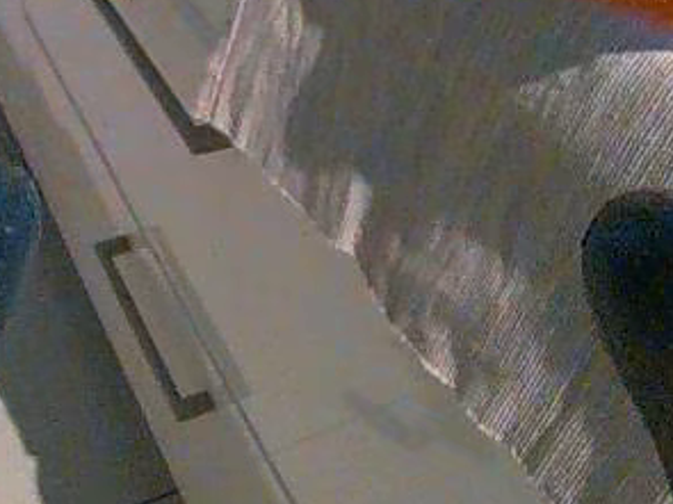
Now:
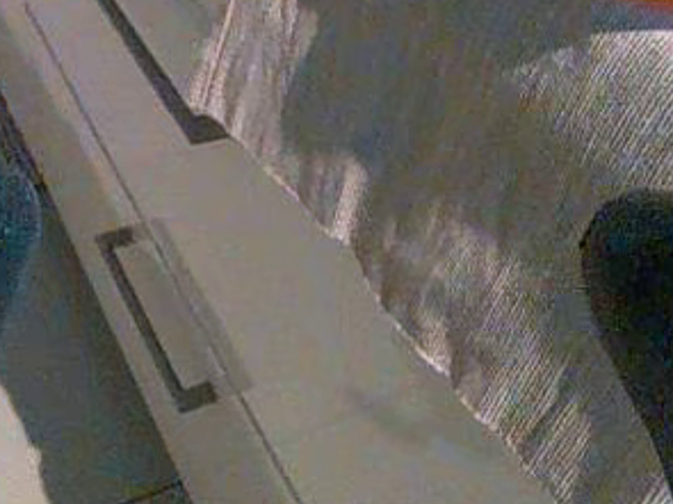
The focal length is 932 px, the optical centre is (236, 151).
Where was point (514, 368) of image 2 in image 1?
[519, 380]
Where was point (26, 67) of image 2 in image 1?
[24, 74]
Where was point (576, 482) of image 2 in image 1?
[580, 494]
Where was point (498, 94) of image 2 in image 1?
[504, 110]
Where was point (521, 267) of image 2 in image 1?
[526, 282]
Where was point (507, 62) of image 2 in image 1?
[514, 79]
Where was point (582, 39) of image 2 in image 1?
[589, 58]
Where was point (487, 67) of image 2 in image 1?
[493, 83]
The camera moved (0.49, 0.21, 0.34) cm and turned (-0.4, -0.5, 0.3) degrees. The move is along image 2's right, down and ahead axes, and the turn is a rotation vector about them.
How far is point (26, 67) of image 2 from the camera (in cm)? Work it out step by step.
Match in image 1: (24, 74)
Lens distortion: small
Corrected for the turn = (24, 74) rotated by (0.4, 0.5, -0.3) degrees = (32, 69)
Disparity in x = 32 − 26 = 6 px, too small to triangulate
Depth ≈ 95.3 cm
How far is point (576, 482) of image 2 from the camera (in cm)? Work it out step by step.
Match in image 1: (580, 494)
Lens distortion: small
Corrected for the turn = (580, 494) rotated by (0.4, 0.5, -0.3) degrees = (590, 486)
Disparity in x = 590 − 576 = 14 px
Pixels from centre = 590 − 236 = 354 px
Depth = (focal length × move right − pixels from centre × move ahead) / disparity = (932 × 0.49 − 354 × 0.34) / 14 = (456.68 − 120.36) / 14 = 336.32 / 14 = 24.0 cm
